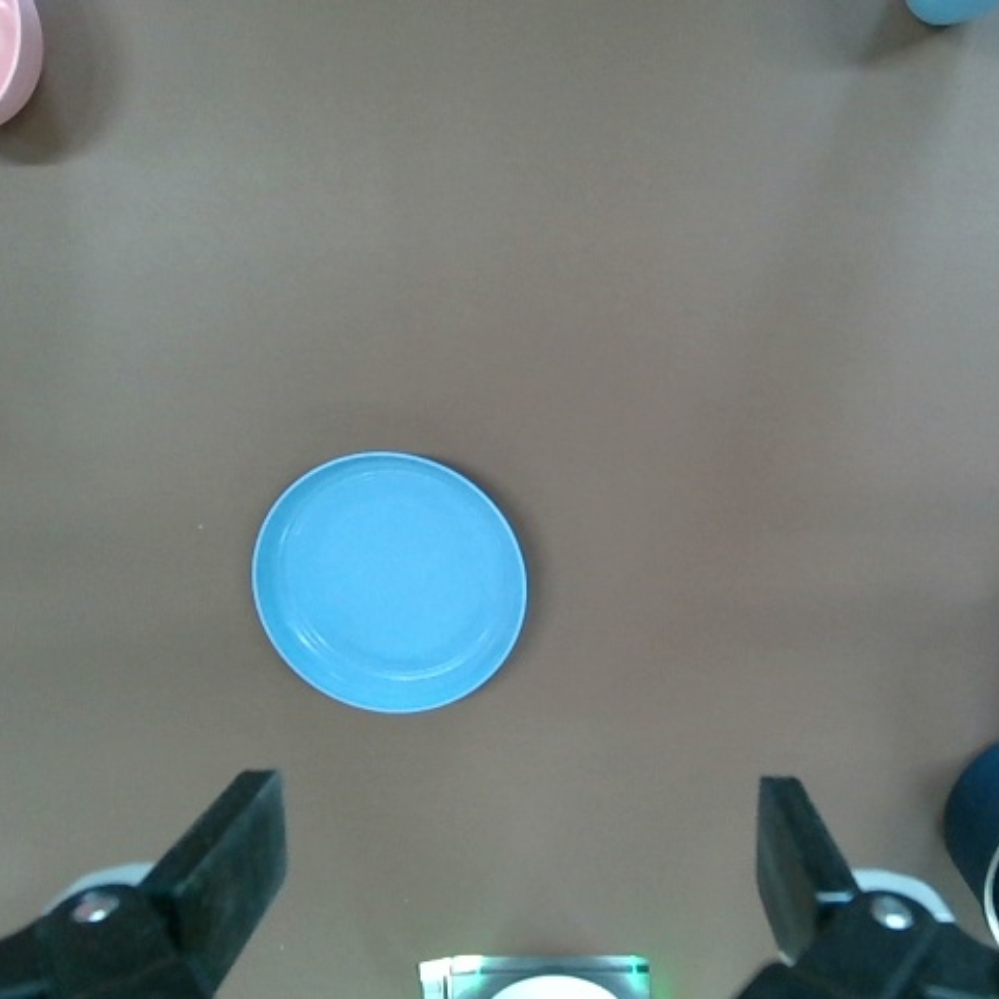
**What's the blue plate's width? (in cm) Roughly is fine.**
Around 20 centimetres across.

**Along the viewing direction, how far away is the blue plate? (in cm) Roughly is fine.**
Its depth is about 60 centimetres.

